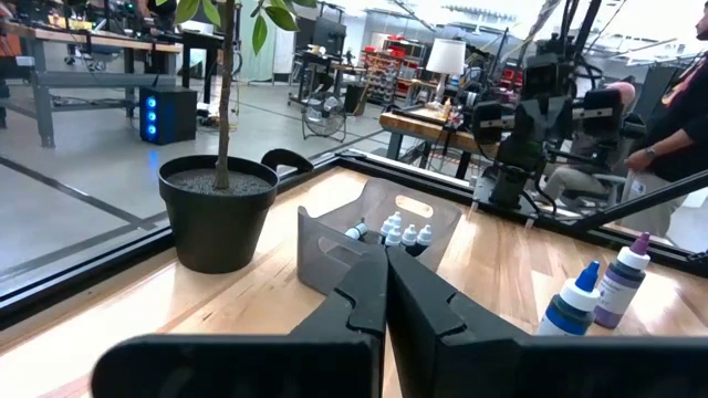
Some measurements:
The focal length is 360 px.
In terms of distance from the viewer, the white cap at (409,233) is, compared with the blue-capped bottle at (569,316), farther.
For the blue-capped bottle at (569,316) versus the white cap at (409,233) in the camera frame, the vertical direction is down.
Left/right direction to push the blue-capped bottle at (569,316) to the white cap at (409,233): left.
Given the location of the purple-capped bottle at (623,278), the move that brings the blue-capped bottle at (569,316) there in camera terms is 12.4 cm to the right, 1.1 cm up and 10.2 cm forward.
